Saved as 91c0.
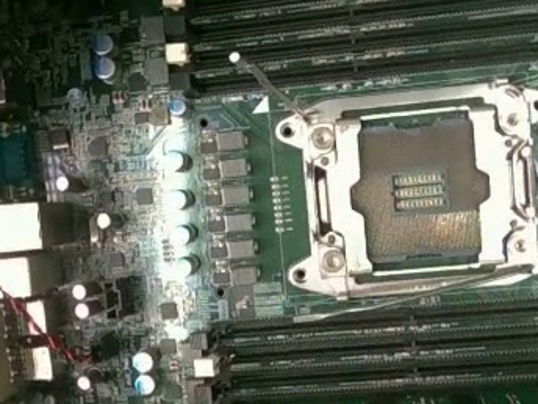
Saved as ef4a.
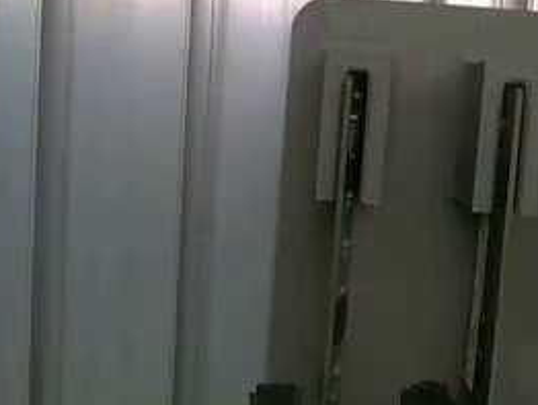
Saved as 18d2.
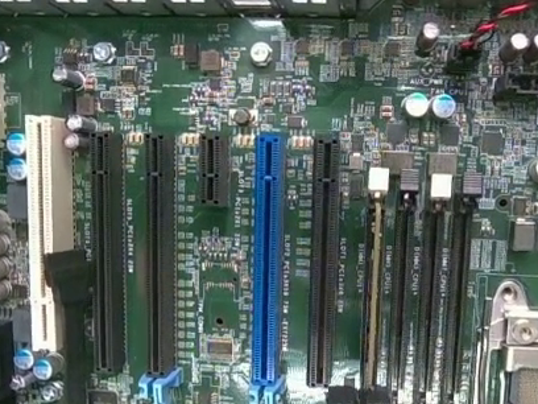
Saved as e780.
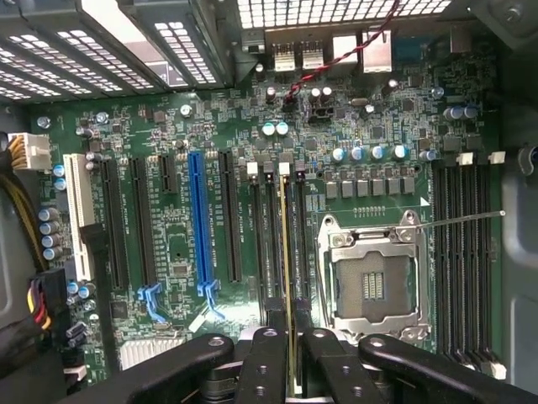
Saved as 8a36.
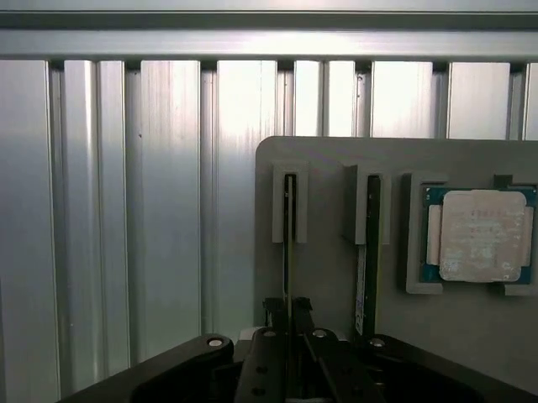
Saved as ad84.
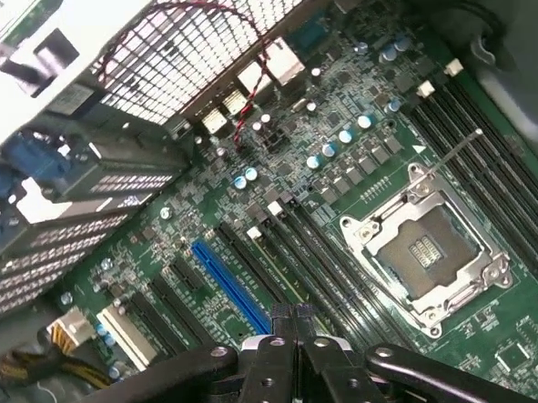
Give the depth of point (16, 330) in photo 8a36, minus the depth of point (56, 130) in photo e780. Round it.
-0.05 m
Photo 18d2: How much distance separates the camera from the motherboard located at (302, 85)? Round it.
0.19 m
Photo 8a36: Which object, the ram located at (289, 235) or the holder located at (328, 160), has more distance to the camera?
the holder
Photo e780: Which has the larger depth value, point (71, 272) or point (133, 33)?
point (71, 272)
